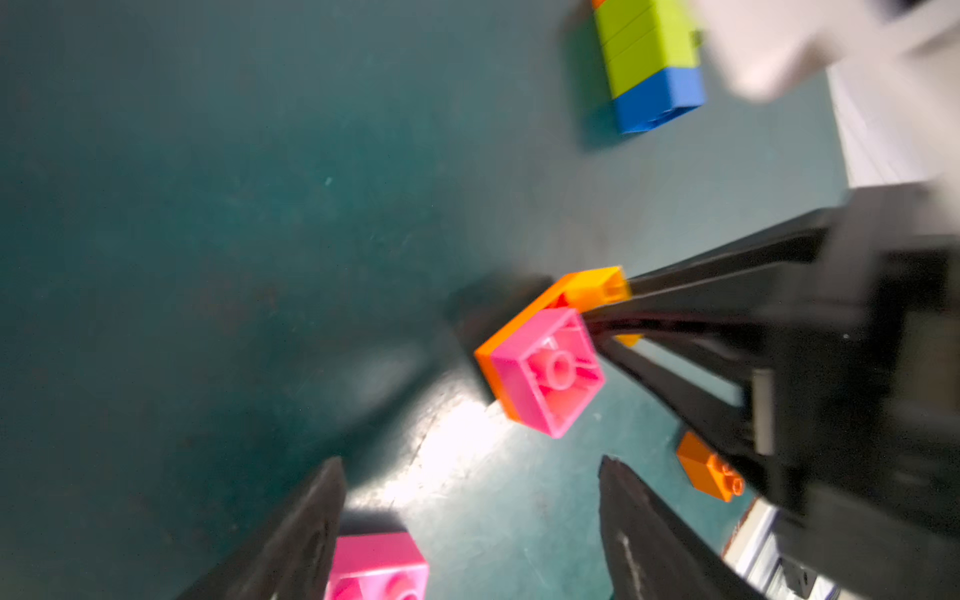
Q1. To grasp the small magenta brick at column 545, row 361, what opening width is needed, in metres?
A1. approximately 0.038 m

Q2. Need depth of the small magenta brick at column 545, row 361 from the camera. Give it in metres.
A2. approximately 0.122 m

